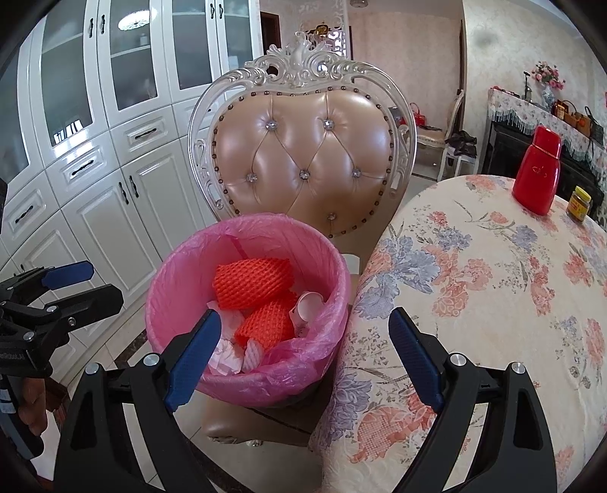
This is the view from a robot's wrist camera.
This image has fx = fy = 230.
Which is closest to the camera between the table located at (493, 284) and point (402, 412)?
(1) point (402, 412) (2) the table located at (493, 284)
1
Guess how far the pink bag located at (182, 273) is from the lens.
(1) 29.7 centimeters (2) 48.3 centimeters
1
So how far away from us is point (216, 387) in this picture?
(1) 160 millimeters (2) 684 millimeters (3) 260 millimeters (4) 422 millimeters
1
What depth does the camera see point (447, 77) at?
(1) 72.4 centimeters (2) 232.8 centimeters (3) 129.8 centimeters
2
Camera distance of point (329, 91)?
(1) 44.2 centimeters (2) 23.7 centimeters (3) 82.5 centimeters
1
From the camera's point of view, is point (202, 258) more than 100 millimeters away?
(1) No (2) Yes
2
